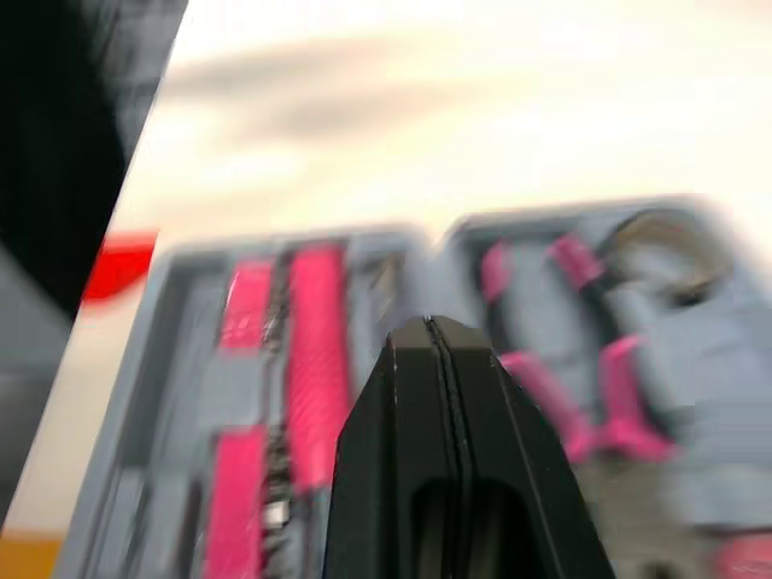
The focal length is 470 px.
Does a 0.05m opening suffice to grasp the dotted grip located at column 317, row 367 across its width? Write 1 for yes and 0 for no.
1
What distance is the dotted grip located at column 317, row 367 from the camera at? Use a full sentence.
The distance between the camera and the dotted grip located at column 317, row 367 comes out to 0.171m.
